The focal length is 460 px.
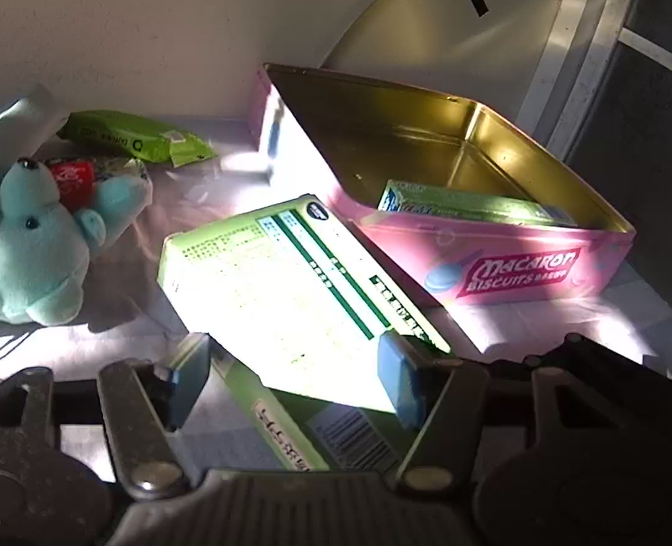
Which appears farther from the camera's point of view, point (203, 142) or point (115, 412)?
point (203, 142)

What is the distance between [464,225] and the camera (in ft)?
0.887

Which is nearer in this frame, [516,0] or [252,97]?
[252,97]

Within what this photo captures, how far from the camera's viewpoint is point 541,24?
0.582 m

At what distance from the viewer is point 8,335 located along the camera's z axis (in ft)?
0.636

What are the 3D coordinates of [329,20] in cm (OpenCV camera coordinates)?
(-0.2, -28.0, 45.9)

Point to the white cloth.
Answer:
(131, 295)

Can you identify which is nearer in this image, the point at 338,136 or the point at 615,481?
the point at 615,481

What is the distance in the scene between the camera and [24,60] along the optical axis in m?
0.340

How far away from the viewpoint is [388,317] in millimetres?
163

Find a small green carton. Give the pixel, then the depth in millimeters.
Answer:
(470, 205), 360 millimeters

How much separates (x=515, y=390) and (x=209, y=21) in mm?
450

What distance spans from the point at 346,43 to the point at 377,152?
0.134 metres

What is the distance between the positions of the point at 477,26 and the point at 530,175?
0.224 metres

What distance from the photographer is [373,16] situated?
47.6 centimetres

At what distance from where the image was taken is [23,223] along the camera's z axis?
18.4 centimetres

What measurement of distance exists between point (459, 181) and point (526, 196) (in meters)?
0.086

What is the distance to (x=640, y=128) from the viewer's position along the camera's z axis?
549mm

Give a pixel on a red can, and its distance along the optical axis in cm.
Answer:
[73,179], 22.3 cm

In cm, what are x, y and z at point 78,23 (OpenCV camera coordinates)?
(-24.5, -23.8, 34.4)
